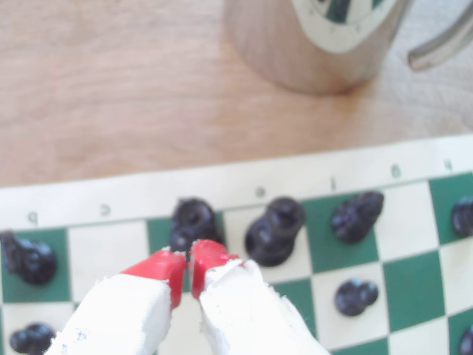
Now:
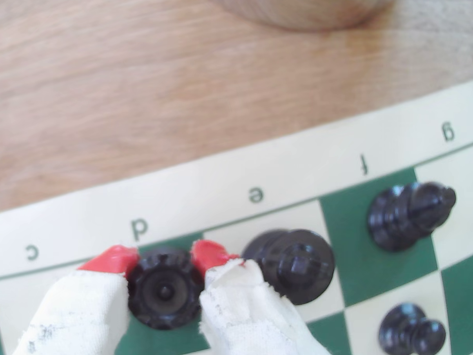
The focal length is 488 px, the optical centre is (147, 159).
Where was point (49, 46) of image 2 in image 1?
[133, 75]
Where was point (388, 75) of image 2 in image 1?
[358, 128]
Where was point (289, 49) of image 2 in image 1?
[293, 103]
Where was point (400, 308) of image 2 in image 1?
[351, 281]
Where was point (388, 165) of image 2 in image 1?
[349, 186]
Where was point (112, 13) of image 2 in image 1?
[180, 60]
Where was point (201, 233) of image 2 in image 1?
[222, 212]
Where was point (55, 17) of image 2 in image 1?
[139, 55]
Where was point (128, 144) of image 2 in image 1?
[181, 148]
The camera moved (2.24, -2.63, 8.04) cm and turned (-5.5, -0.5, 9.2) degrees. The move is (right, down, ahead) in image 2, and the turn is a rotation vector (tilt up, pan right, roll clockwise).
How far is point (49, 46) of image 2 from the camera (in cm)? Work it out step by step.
Match in image 1: (133, 75)
Lens distortion: too large to triangulate
Depth by eye: about 17.7 cm
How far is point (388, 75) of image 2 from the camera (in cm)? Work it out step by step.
Match in image 1: (358, 128)
Lens distortion: too large to triangulate
Depth by eye: about 15.1 cm
